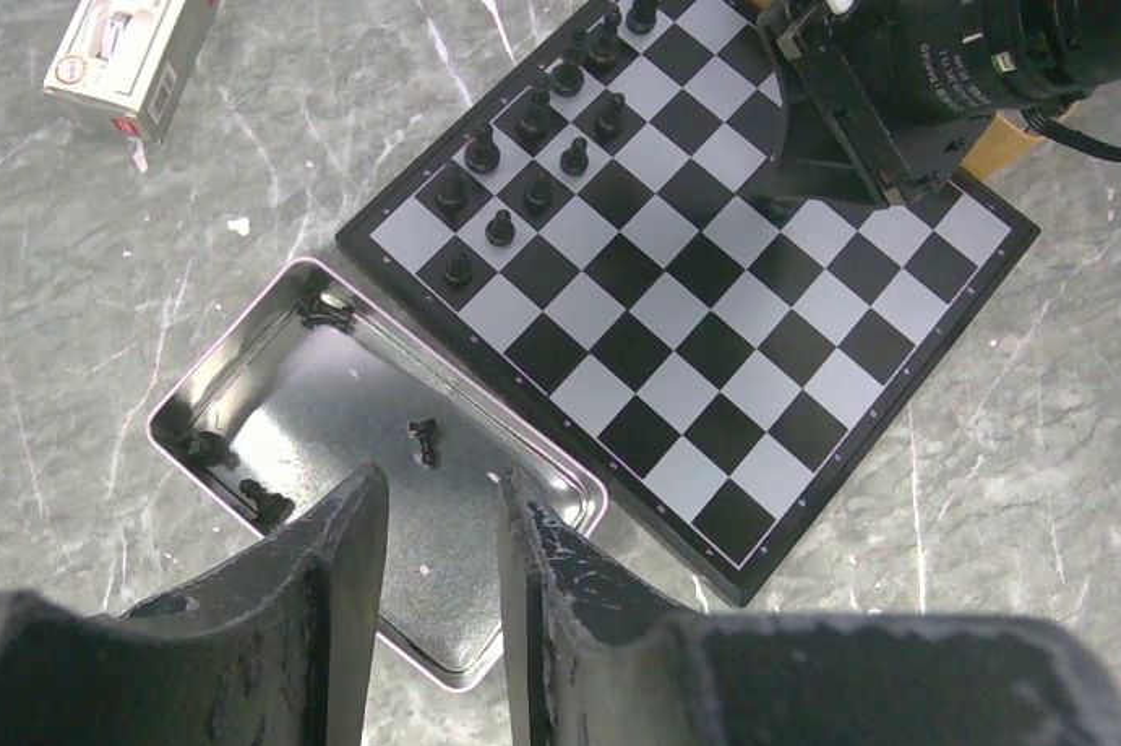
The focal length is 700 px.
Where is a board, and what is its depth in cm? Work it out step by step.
Position in the image: (708, 333)
Endpoints: (487, 97), (890, 419)
Span in pixels = √((890 - 487)² + (419 - 97)²) = 516 px
Real span ≈ 28.1 cm
Depth = focal length · real span / span in pixels = 700 · 28.1 / 516 = 38.1 cm
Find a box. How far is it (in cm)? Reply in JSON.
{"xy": [120, 68], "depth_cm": 37.2}
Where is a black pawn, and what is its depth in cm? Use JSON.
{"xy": [498, 227], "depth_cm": 37.2}
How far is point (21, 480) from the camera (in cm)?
35.8
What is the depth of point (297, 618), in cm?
7.6
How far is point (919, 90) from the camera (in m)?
0.254
